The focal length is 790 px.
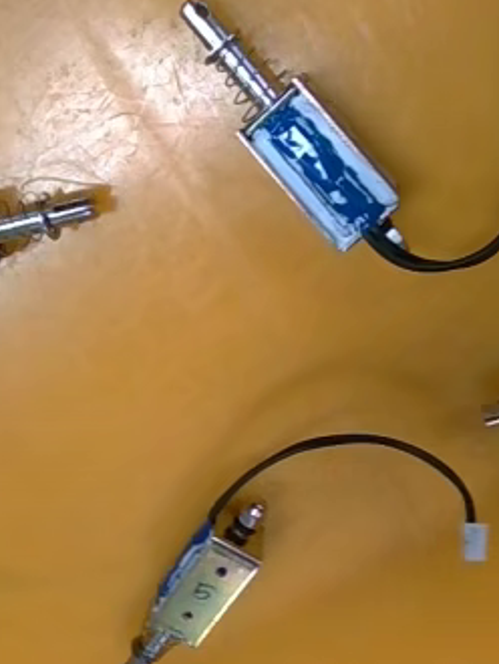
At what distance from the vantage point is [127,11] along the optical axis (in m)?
0.156

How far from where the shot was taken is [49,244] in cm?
17.2

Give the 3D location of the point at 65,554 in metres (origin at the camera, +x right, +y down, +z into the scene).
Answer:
(-0.045, 0.055, 0.197)

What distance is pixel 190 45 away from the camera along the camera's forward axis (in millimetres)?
157

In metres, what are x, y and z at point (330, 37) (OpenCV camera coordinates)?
(0.016, -0.056, 0.154)

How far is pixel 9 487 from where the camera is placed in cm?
19.2

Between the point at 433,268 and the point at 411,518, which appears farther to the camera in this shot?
the point at 411,518

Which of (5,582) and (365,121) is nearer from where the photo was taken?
(365,121)

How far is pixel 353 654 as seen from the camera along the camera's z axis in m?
0.201

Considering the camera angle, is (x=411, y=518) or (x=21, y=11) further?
(x=411, y=518)

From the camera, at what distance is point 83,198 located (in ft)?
0.551

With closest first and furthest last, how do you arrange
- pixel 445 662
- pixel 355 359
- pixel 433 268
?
pixel 433 268
pixel 355 359
pixel 445 662

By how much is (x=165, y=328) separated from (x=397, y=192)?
5.9 centimetres

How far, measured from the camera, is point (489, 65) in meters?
0.153

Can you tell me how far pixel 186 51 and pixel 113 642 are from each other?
0.146 m

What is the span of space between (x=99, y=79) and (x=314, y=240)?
2.07 inches

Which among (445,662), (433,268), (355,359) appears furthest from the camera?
(445,662)

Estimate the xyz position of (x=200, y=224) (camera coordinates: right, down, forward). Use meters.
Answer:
(-0.010, -0.022, 0.168)

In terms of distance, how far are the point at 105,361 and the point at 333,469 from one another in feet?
0.190

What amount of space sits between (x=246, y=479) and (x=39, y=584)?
0.062 m

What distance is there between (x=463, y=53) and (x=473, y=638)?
142 mm

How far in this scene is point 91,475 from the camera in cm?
18.9

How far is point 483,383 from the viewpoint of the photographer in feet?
0.570
